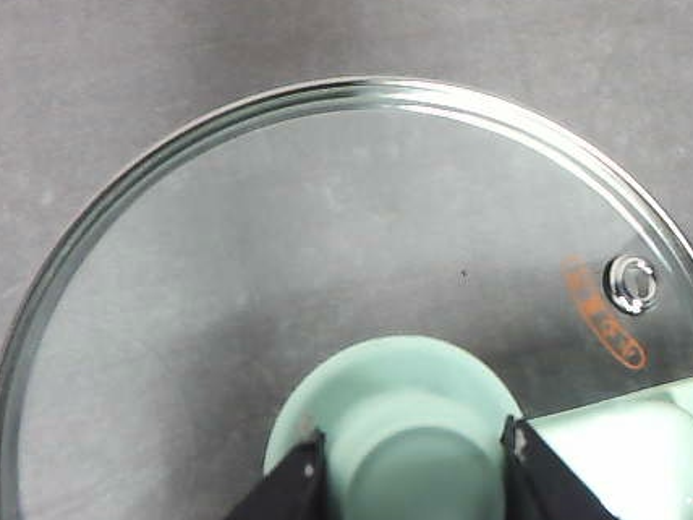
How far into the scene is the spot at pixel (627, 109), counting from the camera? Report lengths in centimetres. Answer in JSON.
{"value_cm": 43.3}

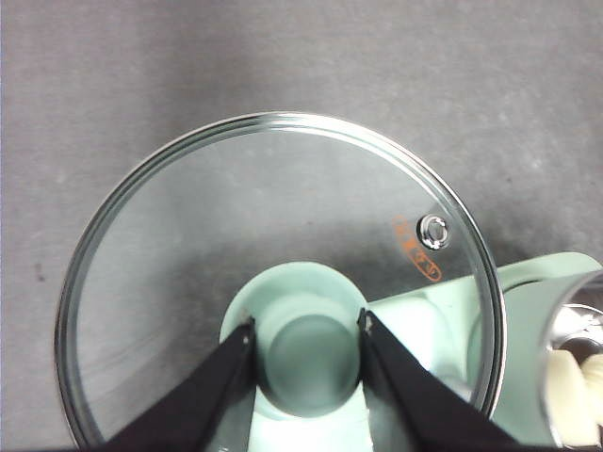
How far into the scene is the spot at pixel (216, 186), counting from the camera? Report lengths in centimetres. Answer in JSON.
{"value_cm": 38.9}

